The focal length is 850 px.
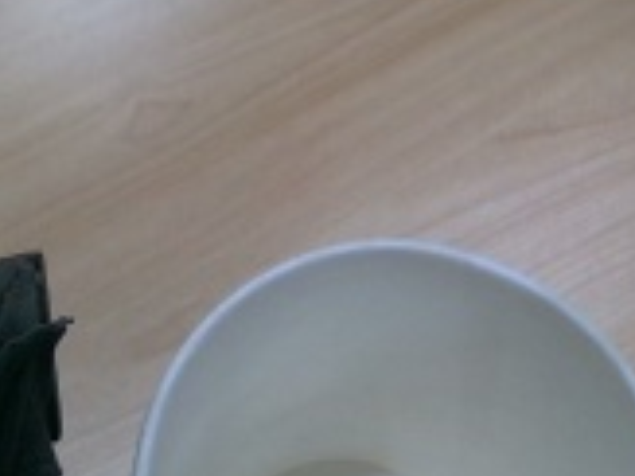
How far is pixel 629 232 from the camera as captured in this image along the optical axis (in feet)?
0.739

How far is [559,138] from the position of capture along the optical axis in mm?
240

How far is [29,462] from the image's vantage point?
8.4cm

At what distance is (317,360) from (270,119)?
0.108 m

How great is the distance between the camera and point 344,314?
0.131 metres

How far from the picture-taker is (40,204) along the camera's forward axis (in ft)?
0.700

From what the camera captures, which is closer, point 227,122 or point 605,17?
point 227,122

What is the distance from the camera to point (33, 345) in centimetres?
8.4

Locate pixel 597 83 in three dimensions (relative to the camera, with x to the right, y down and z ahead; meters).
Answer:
(0.083, -0.045, 0.253)

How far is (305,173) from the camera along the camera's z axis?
0.225 metres

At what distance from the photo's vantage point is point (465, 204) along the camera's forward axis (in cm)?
22.5

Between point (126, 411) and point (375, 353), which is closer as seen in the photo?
point (375, 353)

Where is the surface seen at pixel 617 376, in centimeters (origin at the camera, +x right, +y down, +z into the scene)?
(4.1, 1.9, 11.4)

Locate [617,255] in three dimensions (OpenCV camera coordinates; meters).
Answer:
(0.079, 0.005, 0.221)

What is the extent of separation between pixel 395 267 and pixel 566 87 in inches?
5.89

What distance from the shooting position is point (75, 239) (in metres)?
0.209

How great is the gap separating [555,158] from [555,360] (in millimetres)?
125

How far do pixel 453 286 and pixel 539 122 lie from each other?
0.432 ft

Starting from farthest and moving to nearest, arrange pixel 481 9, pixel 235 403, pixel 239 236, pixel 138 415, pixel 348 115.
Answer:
pixel 481 9, pixel 348 115, pixel 239 236, pixel 138 415, pixel 235 403

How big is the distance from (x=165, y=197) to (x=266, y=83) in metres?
0.047

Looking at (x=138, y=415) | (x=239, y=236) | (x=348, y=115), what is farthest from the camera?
(x=348, y=115)

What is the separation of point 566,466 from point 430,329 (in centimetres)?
2.9

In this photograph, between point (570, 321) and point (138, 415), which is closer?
point (570, 321)
